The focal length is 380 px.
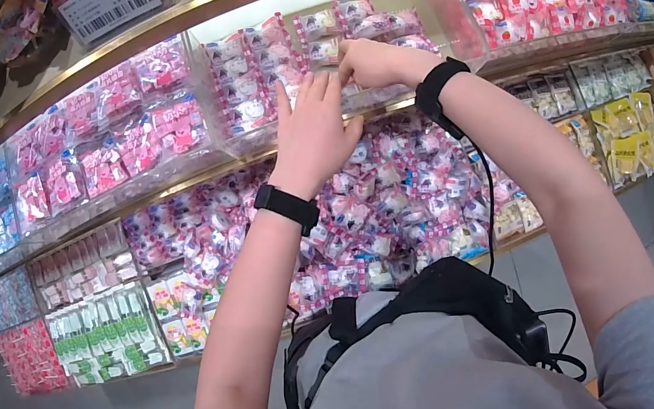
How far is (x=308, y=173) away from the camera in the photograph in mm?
339

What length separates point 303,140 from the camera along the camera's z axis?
35.0cm

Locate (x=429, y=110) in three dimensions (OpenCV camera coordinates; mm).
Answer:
(101, -94, 357)

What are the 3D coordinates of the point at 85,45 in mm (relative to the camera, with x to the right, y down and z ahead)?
(-231, -153, 280)

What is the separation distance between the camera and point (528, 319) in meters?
0.400

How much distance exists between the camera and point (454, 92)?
1.047ft

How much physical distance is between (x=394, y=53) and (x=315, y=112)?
10.6 cm

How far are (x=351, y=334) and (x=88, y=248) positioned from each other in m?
0.593

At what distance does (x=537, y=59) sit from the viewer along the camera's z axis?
0.493 m

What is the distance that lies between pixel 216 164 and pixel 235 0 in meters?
0.257

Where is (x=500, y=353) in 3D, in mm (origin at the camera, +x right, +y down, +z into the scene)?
(164, 141, 308)

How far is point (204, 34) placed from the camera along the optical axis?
0.471 meters

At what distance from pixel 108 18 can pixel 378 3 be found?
0.389 metres

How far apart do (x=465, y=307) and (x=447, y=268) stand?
0.079m

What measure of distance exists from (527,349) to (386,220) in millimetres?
293

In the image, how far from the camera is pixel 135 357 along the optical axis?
633mm

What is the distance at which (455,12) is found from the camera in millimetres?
446

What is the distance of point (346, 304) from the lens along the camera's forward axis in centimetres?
46.1
